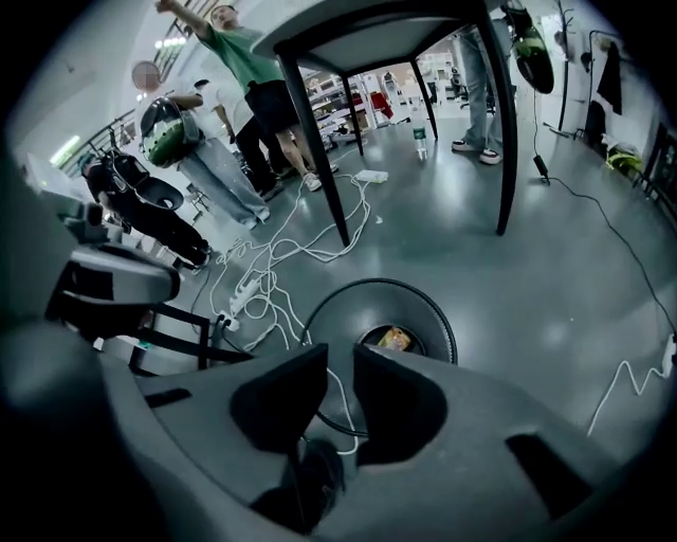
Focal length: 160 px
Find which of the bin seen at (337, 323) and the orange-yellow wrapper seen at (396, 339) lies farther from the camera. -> The bin.
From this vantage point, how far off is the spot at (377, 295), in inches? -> 21.8 inches.
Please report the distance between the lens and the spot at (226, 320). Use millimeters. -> 701 millimeters.
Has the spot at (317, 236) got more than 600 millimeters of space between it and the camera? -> Yes.
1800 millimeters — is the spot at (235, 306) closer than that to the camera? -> Yes.
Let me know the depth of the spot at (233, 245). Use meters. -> 1.363 meters.
